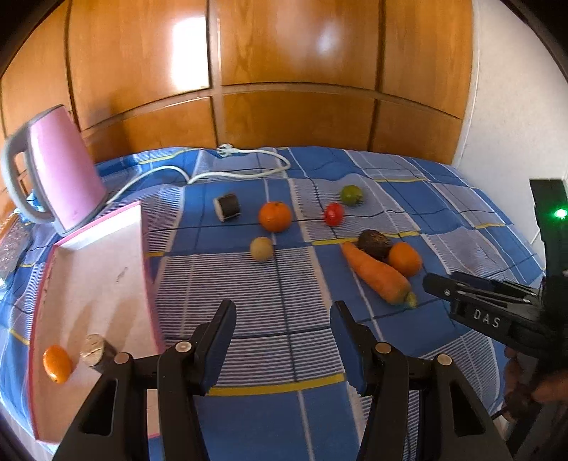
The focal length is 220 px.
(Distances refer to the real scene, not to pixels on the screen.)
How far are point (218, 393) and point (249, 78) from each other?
20.02 inches

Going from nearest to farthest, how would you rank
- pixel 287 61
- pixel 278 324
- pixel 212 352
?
1. pixel 212 352
2. pixel 278 324
3. pixel 287 61

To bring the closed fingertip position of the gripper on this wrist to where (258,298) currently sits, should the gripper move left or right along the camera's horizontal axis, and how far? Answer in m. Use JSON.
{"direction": "left", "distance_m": 0.021}

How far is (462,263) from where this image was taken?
0.731 ft

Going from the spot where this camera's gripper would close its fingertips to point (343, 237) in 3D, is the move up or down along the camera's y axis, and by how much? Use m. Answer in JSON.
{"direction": "up", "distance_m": 0.047}

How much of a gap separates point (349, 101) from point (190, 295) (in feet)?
1.671

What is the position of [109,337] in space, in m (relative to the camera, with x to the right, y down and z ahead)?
(-0.164, 0.087, 0.147)

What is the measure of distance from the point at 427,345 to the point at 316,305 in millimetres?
115

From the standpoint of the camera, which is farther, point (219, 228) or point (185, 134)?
point (185, 134)

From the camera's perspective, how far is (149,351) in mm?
145

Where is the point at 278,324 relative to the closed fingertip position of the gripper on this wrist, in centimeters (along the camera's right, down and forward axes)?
(-0.3, 3.1, 4.5)

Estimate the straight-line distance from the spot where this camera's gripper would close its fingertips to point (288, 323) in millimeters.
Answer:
55

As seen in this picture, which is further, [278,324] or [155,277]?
[155,277]

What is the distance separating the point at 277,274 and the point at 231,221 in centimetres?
10.4

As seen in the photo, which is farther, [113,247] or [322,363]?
[113,247]

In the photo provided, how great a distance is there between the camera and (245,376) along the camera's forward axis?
142 mm

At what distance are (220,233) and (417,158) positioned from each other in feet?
2.028

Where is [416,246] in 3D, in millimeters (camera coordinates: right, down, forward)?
(177, -1, 248)

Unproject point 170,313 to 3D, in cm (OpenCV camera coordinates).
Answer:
(-10.4, 6.2, 17.7)

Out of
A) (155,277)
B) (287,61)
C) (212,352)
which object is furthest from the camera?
(287,61)

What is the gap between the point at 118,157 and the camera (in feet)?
1.246

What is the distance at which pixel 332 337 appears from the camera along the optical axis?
16.7 centimetres

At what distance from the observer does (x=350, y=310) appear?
186mm

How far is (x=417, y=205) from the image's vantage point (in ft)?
1.062

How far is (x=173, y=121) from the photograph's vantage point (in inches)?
14.92

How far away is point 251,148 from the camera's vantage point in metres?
0.466

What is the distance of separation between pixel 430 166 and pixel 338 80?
1.089 ft
